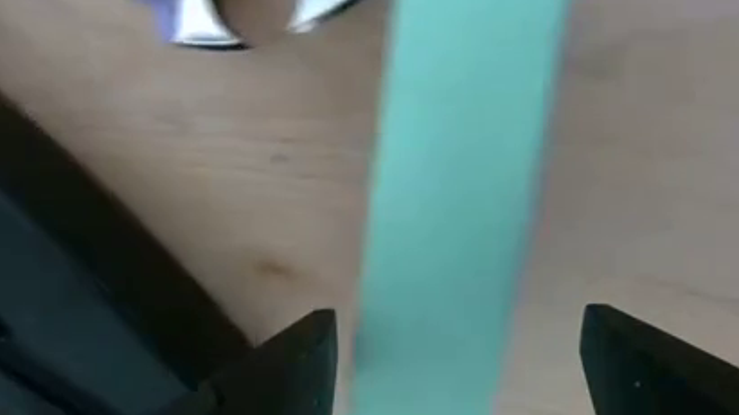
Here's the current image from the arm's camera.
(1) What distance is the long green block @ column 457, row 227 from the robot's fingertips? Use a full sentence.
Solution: The straight-line distance between the gripper tips and the long green block @ column 457, row 227 is 2.0cm.
